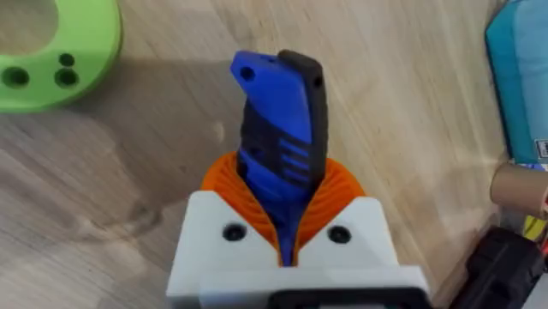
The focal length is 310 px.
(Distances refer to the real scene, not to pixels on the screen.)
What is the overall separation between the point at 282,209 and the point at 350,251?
0.054 m

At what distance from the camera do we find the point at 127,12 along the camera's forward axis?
0.562 feet

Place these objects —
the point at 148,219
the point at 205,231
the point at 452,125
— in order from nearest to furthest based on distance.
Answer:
1. the point at 205,231
2. the point at 148,219
3. the point at 452,125

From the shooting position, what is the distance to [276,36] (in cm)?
21.7

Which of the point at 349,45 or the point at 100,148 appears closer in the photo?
the point at 100,148

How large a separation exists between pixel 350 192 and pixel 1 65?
6.73 inches

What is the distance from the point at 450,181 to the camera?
0.366m

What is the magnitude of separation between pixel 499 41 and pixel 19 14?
40.0 centimetres

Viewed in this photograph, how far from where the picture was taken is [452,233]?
0.395m

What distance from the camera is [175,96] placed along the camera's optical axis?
0.634 ft

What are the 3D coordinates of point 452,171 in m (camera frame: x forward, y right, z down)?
(0.363, 0.203, 0.025)

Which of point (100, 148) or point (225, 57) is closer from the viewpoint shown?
point (100, 148)

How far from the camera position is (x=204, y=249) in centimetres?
12.9

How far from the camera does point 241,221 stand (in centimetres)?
14.1

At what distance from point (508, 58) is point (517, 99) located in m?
0.052

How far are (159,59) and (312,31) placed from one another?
0.111 metres

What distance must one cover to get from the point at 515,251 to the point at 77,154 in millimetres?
504

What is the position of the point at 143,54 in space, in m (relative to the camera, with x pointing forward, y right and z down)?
(0.180, -0.077, -0.055)

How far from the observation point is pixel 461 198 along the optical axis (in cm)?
38.7

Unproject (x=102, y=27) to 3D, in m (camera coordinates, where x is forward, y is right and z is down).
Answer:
(0.150, -0.084, -0.059)

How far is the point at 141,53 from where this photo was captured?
17.9 cm

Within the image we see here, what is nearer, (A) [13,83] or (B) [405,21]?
(A) [13,83]

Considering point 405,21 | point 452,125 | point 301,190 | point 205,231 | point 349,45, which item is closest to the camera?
point 205,231
